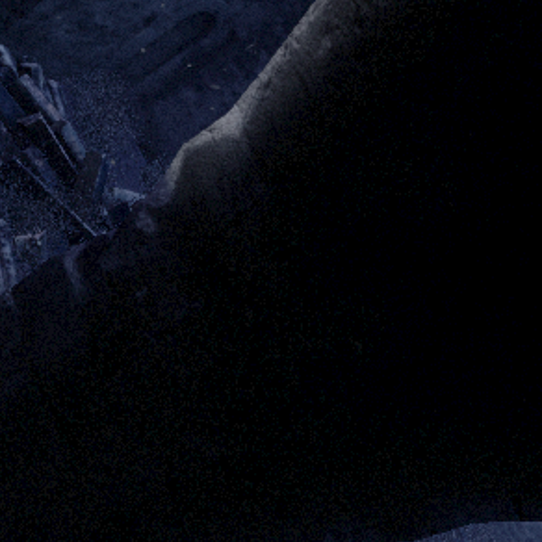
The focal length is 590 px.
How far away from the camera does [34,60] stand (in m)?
5.85

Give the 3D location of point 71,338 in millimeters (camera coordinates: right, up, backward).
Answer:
(-523, -167, -1554)

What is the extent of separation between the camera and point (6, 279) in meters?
3.82

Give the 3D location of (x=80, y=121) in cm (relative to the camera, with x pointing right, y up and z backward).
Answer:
(-221, 173, -649)

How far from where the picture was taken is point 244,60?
7746mm

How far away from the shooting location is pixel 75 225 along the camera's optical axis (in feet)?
14.8

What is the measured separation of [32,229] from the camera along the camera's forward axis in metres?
4.07

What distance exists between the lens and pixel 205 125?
313 inches

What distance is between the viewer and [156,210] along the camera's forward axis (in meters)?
1.51

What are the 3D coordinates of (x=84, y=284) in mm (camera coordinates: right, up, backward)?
(-498, -30, -1564)

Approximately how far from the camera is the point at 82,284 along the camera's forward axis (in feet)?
5.13

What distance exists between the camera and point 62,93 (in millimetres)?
6182
